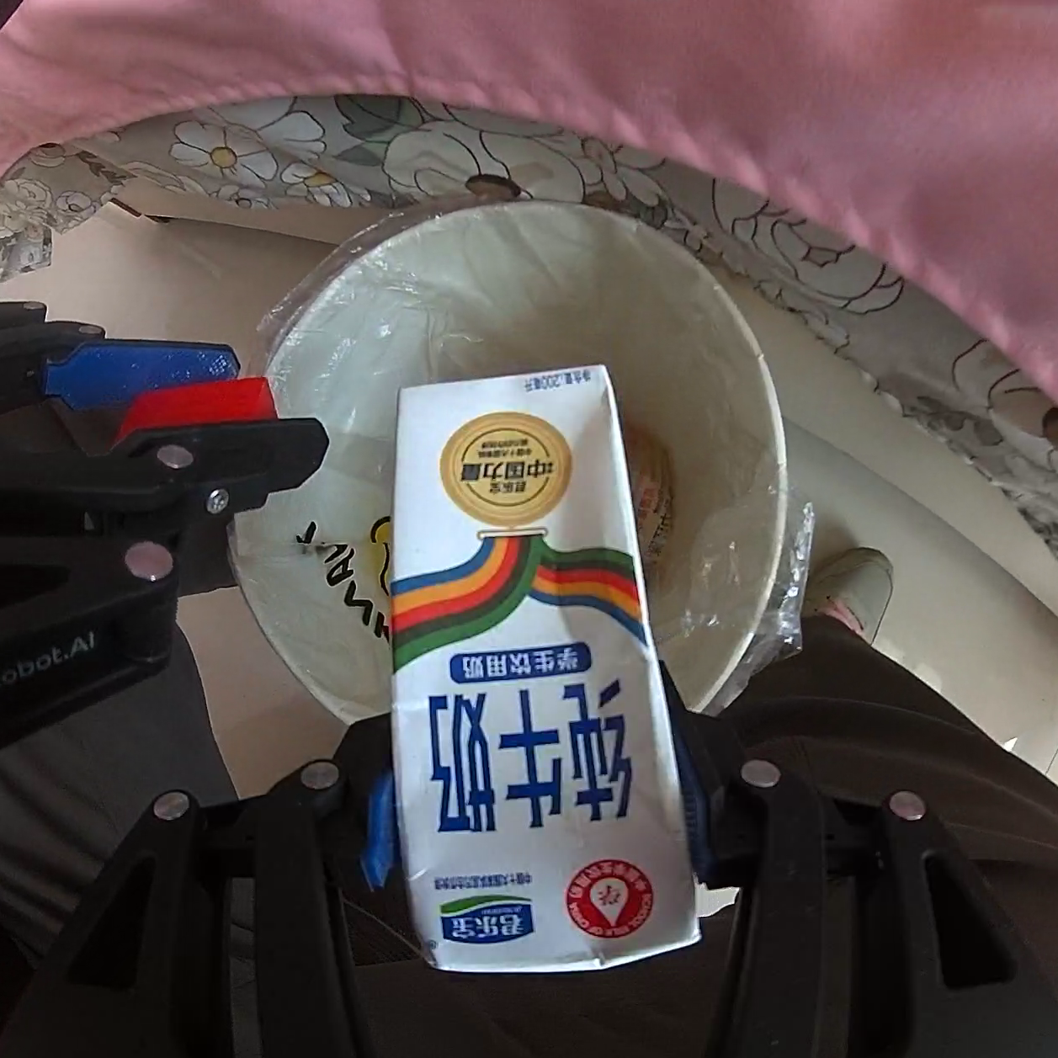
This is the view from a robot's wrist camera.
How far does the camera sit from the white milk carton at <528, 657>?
That's 9.1 cm.

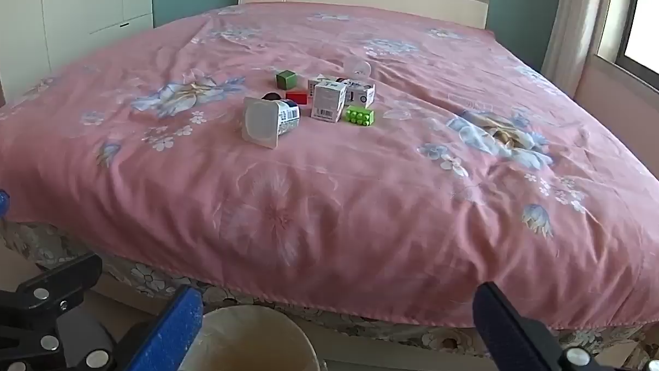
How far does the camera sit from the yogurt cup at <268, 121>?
That's 43.5 cm.

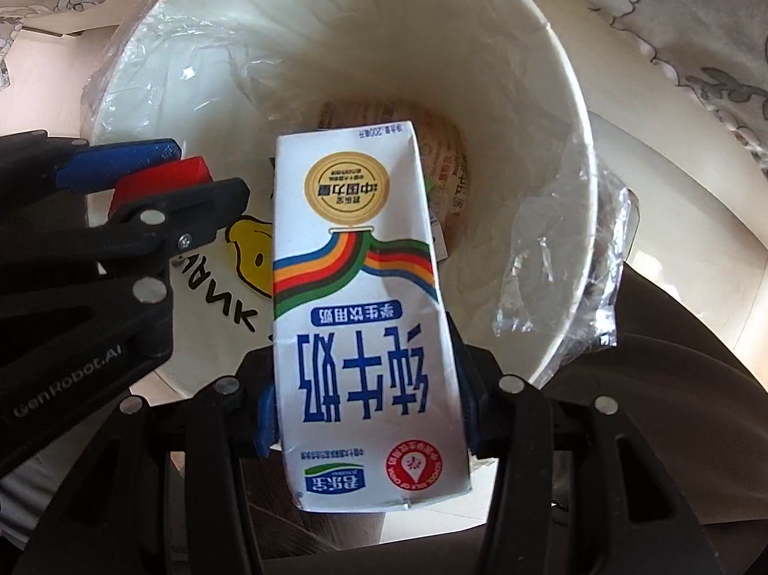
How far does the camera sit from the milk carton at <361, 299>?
That's 9.3 cm.

